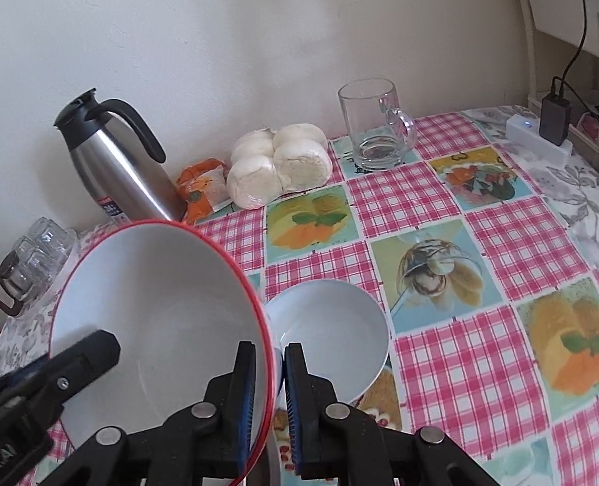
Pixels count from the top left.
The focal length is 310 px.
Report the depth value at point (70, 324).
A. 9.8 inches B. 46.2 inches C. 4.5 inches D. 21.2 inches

C

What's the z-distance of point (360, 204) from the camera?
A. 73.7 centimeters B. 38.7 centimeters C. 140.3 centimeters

B

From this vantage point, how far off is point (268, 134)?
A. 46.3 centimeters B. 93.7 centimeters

A

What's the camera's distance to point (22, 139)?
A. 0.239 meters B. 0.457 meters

B

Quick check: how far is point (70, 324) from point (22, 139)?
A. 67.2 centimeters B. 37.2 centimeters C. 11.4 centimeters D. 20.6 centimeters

A

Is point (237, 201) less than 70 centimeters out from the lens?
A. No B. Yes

B

